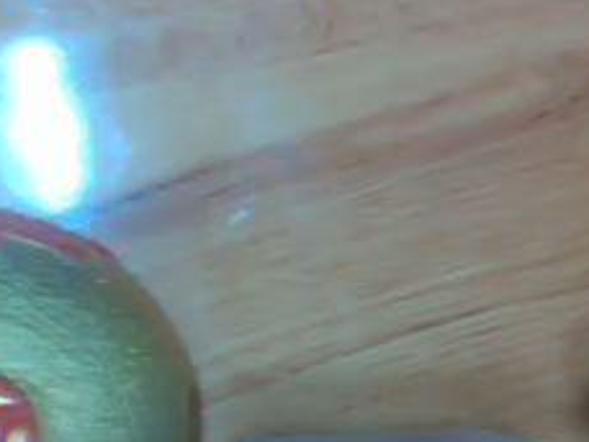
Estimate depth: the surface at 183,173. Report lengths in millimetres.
402 mm
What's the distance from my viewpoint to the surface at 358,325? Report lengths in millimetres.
408 mm
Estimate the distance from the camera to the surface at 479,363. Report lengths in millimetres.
414 mm
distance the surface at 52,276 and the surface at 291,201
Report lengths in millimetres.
127 mm
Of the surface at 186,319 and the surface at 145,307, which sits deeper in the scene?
the surface at 186,319
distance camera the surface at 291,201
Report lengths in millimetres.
407 mm
